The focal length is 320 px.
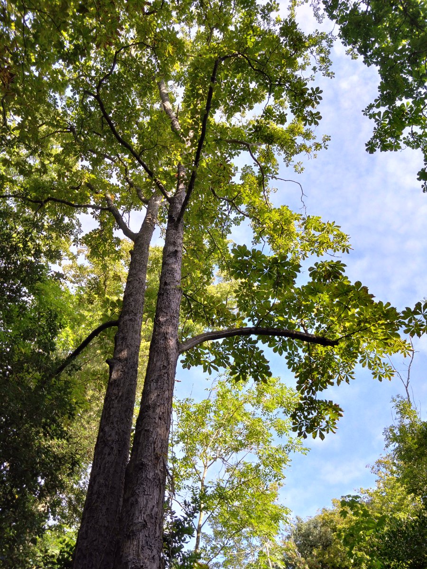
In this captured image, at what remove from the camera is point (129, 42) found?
20.0 feet

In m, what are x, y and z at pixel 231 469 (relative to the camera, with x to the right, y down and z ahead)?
(0.48, 4.97, 8.65)

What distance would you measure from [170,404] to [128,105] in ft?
13.8

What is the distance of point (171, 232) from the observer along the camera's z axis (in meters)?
3.98

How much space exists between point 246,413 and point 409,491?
4.76 meters

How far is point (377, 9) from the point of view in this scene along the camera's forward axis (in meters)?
3.70

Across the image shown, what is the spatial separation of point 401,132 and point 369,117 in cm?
43

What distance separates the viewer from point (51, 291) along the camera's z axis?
8.10 m

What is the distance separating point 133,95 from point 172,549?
7957 mm

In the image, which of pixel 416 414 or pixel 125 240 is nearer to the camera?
pixel 416 414

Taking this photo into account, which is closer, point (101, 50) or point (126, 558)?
point (126, 558)

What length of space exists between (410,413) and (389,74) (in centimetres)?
934

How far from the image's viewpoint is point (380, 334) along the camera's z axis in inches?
110

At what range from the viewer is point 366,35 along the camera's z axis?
3.87 metres

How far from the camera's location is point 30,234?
214 inches

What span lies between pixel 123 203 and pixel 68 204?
85.6 inches

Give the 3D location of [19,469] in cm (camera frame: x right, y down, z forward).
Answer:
(-261, 249, 433)

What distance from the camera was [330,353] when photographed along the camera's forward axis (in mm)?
3395

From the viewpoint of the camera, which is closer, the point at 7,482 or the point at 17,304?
the point at 7,482

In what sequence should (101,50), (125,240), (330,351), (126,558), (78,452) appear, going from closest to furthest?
(126,558)
(330,351)
(101,50)
(78,452)
(125,240)

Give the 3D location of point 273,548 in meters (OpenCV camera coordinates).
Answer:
(1.80, 7.94, 9.66)

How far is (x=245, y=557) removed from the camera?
38.0 ft

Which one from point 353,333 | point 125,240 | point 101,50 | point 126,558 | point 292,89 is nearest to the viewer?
point 126,558
